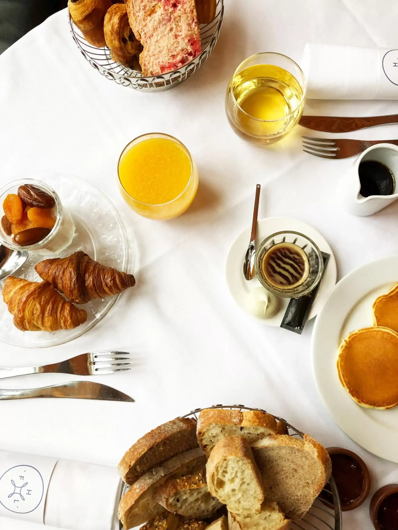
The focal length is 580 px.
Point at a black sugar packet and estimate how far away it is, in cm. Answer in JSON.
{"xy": [302, 306], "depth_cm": 68.3}
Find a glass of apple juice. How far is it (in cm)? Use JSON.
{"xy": [266, 98], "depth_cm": 72.0}
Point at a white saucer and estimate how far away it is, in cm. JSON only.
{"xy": [262, 233], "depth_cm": 71.1}
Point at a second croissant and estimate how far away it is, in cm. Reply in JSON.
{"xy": [83, 277], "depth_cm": 67.8}
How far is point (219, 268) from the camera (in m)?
0.72
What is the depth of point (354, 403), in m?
0.67
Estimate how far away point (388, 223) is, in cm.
71.7
